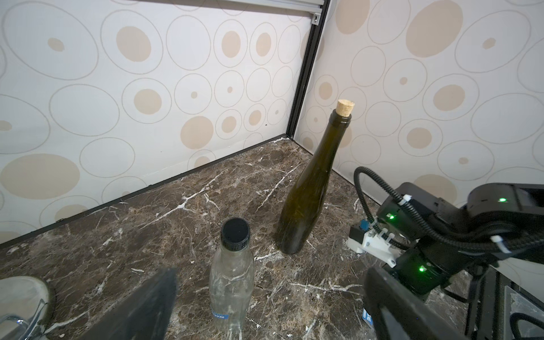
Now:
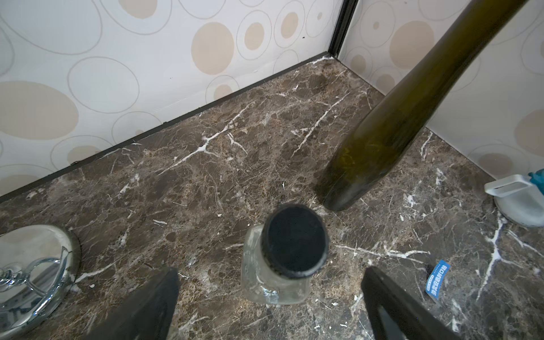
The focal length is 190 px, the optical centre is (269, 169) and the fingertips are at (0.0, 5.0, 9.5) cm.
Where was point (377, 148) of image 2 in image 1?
[304, 200]
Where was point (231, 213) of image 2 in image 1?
[203, 260]
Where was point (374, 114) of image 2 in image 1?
[301, 179]
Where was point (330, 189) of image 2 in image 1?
[283, 235]
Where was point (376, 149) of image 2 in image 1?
[304, 201]
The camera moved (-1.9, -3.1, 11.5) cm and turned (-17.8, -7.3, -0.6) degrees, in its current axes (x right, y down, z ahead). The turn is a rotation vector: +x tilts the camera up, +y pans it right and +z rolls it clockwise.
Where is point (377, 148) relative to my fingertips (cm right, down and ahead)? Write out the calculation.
In image 1: (304, 200)
Lens distortion: small
With the camera's turn undone = (304, 200) rotated by (17.8, 7.3, 0.6) degrees = (330, 141)
Disparity in x = 330 - 377 = -47 px
Pixels from centre = 330 - 269 = 61 px
Depth = (focal length × move right - pixels from centre × move ahead) / disparity = (190 × (-1.9) - 61 × 11.5) / (-47) = (-361 - 701.5) / (-47) = -1062.5 / (-47) = 22.6 cm
Right of the camera ≈ 12.8 cm
Down from the camera ≈ -2.3 cm
From the fingertips = (right, down, depth) - fingertips = (12.8, -2.3, 22.6) - (0.0, 5.0, 9.5) = (12.8, -7.3, 13.1) cm
If I closed now, would that point be between the fingertips? no
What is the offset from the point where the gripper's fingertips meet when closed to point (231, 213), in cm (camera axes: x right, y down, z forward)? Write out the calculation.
In image 1: (203, 260)
Lens distortion: small, but non-square pixels can throw off triangulation
Estimated depth ≈ 35.4 cm
Right of the camera ≈ -7.1 cm
Down from the camera ≈ 7.7 cm
From the fingertips = (right, down, depth) - fingertips = (-7.1, 7.7, 35.4) - (0.0, 5.0, 9.5) = (-7.1, 2.7, 25.9) cm
If I closed now, would that point be between the fingertips? no
